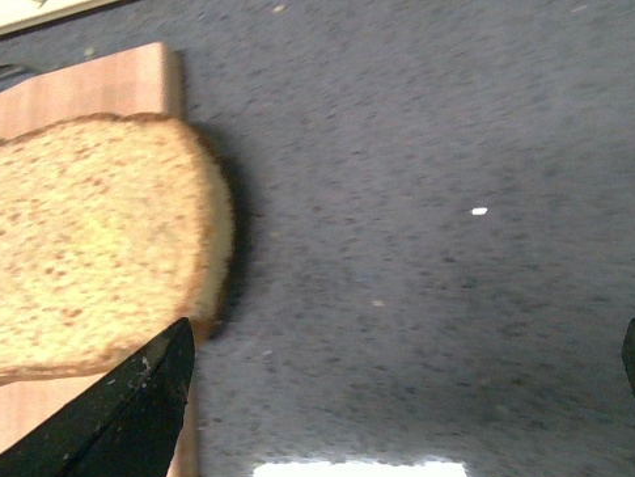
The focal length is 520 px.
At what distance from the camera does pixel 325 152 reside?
230 millimetres

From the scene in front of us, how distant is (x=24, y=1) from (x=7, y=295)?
0.19 metres

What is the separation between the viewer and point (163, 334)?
0.10 m

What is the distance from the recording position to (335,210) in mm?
222

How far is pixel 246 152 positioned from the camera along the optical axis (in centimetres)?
24.3

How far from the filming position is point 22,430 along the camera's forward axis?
0.23 metres

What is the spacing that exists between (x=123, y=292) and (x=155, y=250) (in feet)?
0.07

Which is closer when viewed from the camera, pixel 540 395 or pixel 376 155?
pixel 540 395

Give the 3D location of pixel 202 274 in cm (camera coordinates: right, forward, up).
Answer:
(-4.3, 20.1, -1.3)

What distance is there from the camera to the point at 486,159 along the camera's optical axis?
0.20m

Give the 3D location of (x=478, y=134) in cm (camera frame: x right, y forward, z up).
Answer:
(6.6, 20.9, 4.3)

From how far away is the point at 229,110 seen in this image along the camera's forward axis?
0.25 metres

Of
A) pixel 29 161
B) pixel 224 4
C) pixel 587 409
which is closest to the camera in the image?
pixel 587 409

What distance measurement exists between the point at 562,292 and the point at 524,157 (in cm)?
5.5

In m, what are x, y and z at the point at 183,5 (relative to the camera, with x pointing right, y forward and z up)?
(-0.071, 0.277, 0.124)

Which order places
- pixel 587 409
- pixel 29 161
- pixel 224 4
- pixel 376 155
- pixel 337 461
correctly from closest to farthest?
pixel 587 409
pixel 337 461
pixel 376 155
pixel 29 161
pixel 224 4

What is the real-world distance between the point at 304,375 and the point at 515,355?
0.08m

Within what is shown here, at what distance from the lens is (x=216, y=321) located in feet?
0.72

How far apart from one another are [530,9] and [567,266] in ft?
0.37

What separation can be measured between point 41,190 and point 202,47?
10.3cm

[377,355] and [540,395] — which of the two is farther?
[377,355]

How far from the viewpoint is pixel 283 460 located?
20.5cm
